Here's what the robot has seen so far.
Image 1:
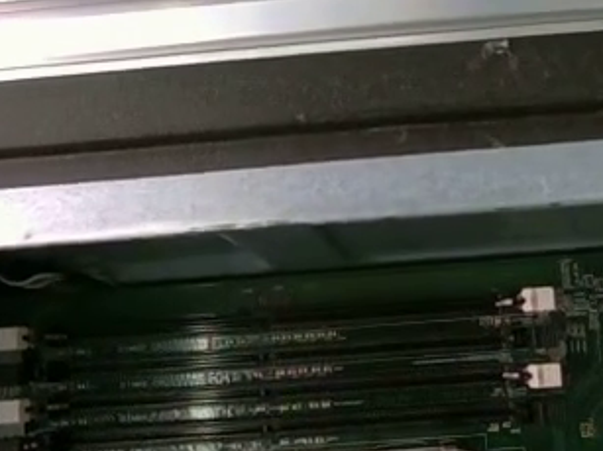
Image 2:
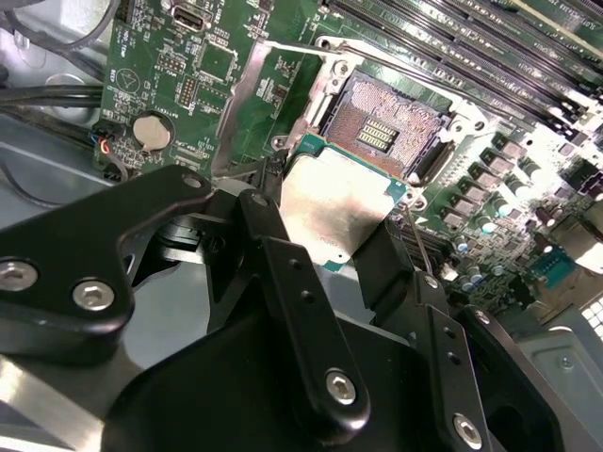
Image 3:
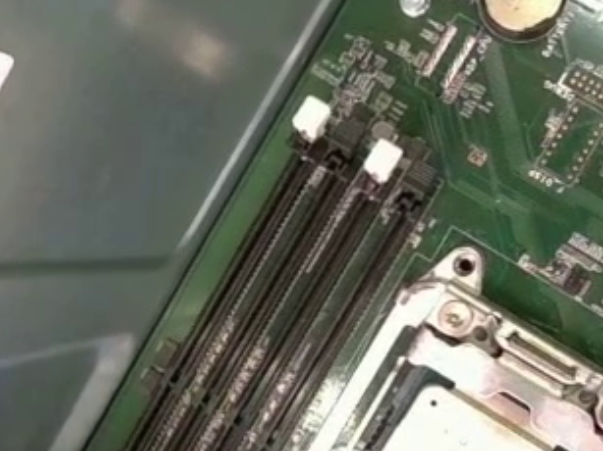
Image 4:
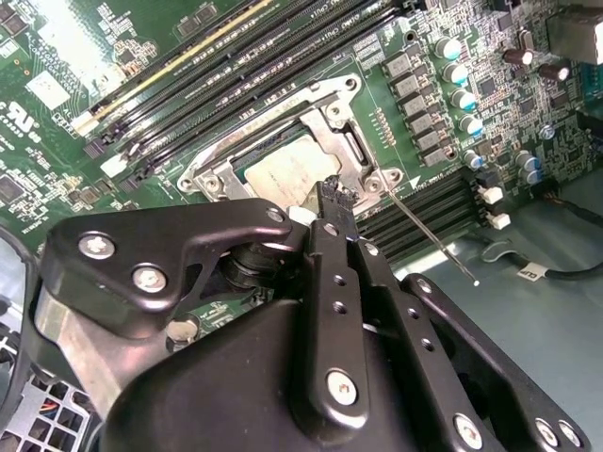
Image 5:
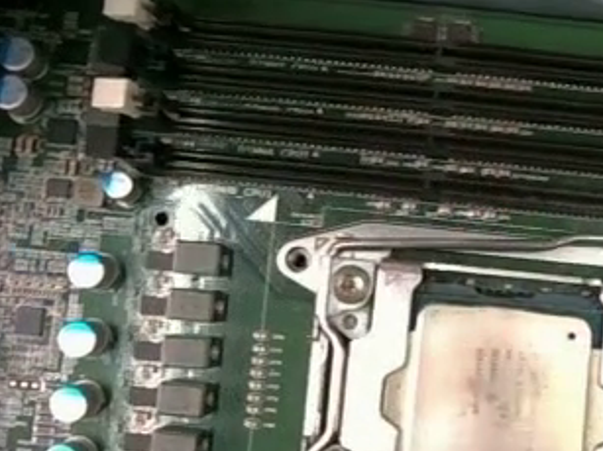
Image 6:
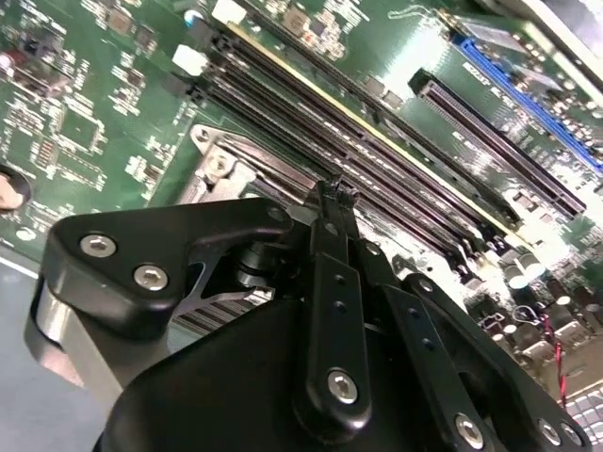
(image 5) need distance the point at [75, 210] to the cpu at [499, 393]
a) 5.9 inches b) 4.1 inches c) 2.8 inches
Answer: b)
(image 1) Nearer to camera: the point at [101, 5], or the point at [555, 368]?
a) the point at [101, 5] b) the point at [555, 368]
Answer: b)
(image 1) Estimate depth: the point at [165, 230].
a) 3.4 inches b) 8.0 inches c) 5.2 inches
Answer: a)
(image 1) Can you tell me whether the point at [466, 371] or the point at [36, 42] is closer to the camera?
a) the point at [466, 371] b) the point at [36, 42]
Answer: a)
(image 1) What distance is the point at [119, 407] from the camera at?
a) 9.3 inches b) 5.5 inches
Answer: a)
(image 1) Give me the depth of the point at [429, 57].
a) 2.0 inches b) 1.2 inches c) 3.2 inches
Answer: c)
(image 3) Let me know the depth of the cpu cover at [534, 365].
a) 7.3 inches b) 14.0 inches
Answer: a)
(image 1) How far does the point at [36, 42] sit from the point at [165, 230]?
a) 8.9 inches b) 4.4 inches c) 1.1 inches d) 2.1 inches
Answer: a)
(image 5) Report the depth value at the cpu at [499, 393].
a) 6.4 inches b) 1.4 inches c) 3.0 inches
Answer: a)
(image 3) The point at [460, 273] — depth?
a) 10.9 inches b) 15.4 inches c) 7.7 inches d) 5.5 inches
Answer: c)
